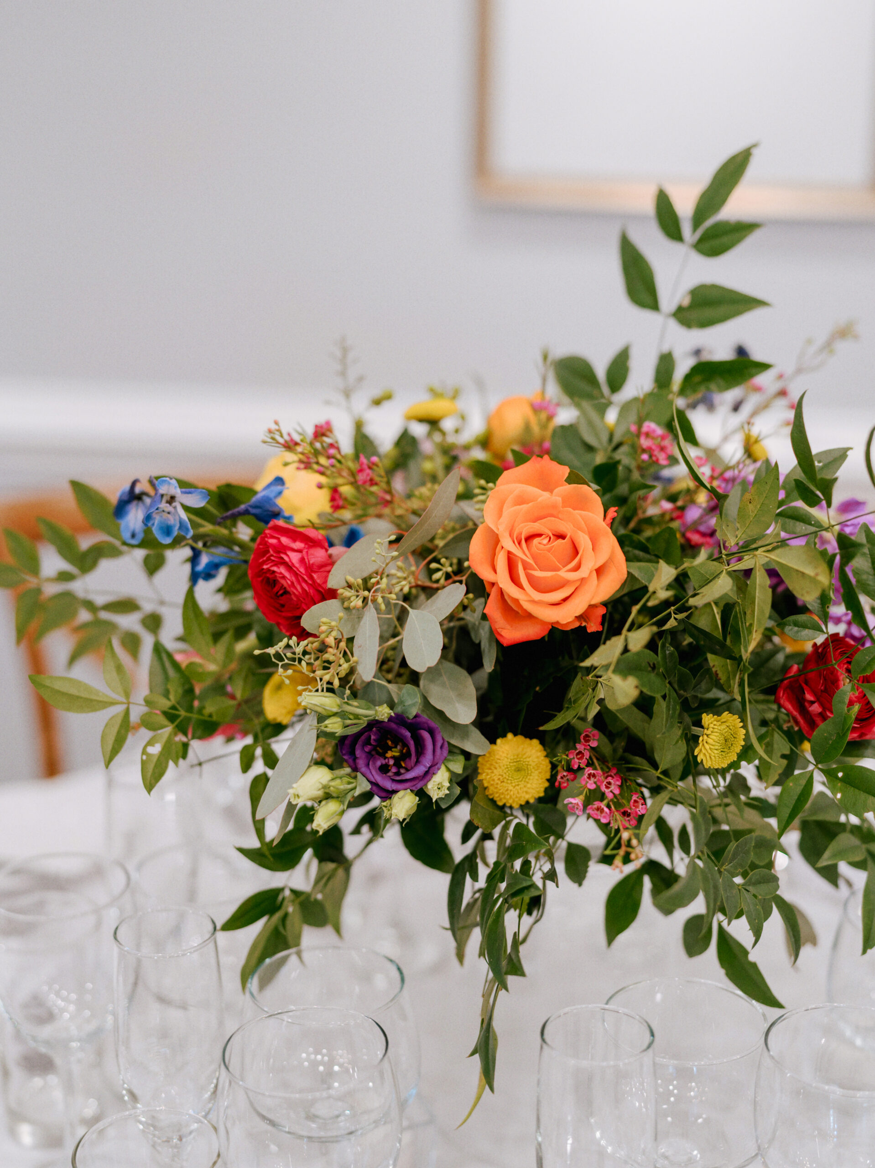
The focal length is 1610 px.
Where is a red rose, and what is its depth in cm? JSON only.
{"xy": [290, 574], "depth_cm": 70.7}
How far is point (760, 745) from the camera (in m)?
0.70
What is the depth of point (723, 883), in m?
0.69
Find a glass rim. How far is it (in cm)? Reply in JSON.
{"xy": [290, 1019], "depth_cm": 70.0}
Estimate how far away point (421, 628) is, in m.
0.68
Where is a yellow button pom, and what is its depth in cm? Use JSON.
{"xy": [514, 770], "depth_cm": 70.9}
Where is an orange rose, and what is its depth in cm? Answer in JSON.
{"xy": [546, 553], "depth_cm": 67.1}
